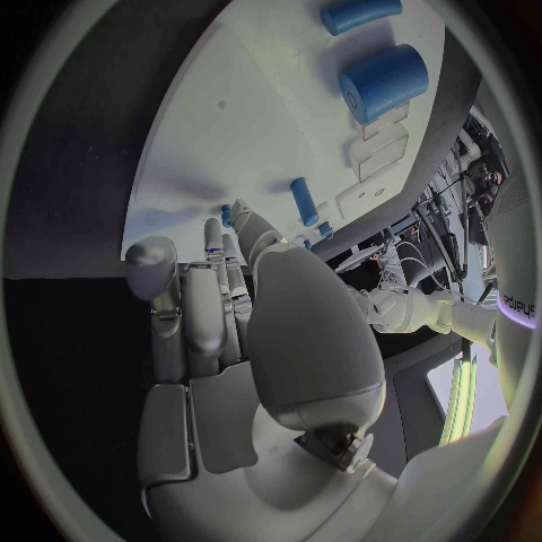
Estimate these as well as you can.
- the surface at column 156, row 168 distance from lens (cm): 7.8
- the surface at column 245, row 184 z-depth (cm): 12.7
- distance from camera to the surface at column 285, row 123 (cm): 8.8
- nearer to lens (the surface at column 312, row 159 / the surface at column 236, row 133): surface at column 236, row 133
- depth order the surface at column 261, row 180 vs the surface at column 147, row 168 - farther: surface at column 261, row 180
- distance from the surface at column 285, row 123 to the surface at column 245, row 184 (cm): 5.5
- Distance (the surface at column 261, row 180, the surface at column 312, row 159) (cm): 5.1
- dist the surface at column 156, row 168 to the surface at column 236, row 133 (cm): 5.7
